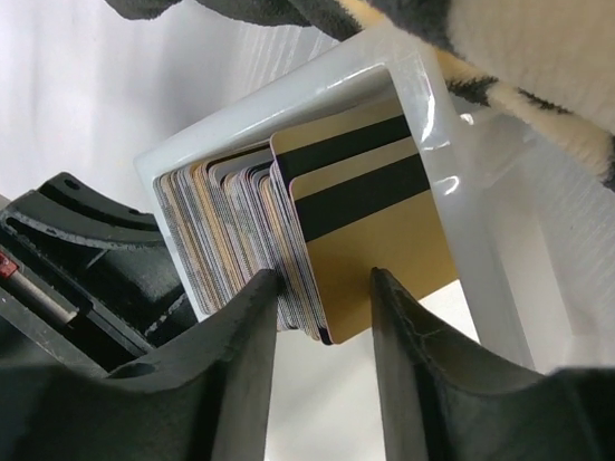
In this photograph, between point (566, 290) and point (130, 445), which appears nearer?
point (130, 445)

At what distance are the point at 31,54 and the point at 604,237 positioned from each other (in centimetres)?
37.0

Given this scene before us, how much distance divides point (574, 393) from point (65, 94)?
36.8cm

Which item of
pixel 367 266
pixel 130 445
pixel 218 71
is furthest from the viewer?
pixel 218 71

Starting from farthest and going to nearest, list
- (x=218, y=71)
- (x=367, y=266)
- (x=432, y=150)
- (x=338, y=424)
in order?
(x=338, y=424), (x=218, y=71), (x=367, y=266), (x=432, y=150)

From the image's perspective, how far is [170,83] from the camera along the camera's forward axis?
27.0 centimetres

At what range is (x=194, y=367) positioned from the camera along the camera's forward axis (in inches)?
3.01

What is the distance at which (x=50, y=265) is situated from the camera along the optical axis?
0.660ft

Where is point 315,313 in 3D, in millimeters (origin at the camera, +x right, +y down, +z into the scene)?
(3, 25, 146)

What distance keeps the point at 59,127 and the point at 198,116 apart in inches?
5.86

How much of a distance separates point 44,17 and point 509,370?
0.359 m

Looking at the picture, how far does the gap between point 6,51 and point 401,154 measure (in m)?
0.352

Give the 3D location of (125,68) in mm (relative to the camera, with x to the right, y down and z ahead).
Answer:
(-108, -96, 289)

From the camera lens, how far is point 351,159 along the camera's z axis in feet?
0.462

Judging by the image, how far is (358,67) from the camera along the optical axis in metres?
0.123

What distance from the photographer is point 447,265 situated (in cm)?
15.7

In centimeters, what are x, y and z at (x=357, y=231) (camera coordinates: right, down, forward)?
(1.5, 0.0, 14.4)

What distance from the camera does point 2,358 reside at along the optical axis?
22.0 centimetres

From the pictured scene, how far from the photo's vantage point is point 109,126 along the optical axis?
31.6cm

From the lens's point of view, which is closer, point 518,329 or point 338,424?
point 518,329

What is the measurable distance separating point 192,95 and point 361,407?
192 millimetres

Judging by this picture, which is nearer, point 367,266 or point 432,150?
point 432,150

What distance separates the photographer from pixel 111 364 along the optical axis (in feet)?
0.688
